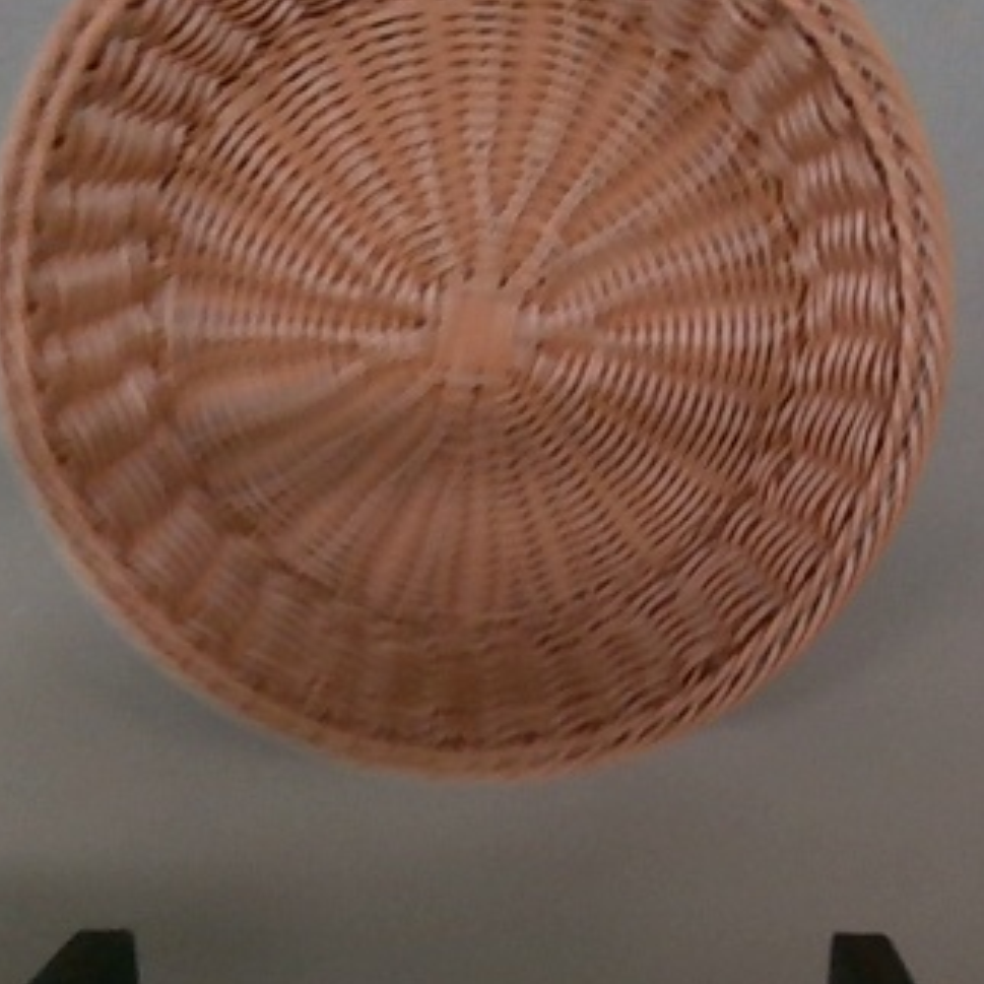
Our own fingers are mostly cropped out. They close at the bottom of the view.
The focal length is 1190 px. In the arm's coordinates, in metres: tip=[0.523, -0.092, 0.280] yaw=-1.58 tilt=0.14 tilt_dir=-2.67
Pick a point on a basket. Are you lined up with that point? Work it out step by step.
Basket: at (473, 269)
Going straight down, the gripper lands at: (493, 507)
Gap right in the picture ≈ -0.004 m
Gap up in the picture ≈ 0.082 m
Picture right, in the arm's axes = (cos(yaw), sin(yaw)) = (cos(-1.58), sin(-1.58)) = (-0.009, -1.000)
Picture up, in the arm's axes = (-sin(yaw), cos(yaw)) = (1.000, -0.009)
Move = gap right × picture right + gap up × picture up = -0.004 × (-0.009, -1.000) + 0.082 × (1.000, -0.009) = (0.082, 0.003) m
Goal = tip + move = (0.523, -0.092) + (0.082, 0.003) = (0.605, -0.089) m
Length of the move = √(0.082² + 0.003²) = 0.082 m
Lined up (within 0.02 m)? 0.082 ≥ 0.02, so no
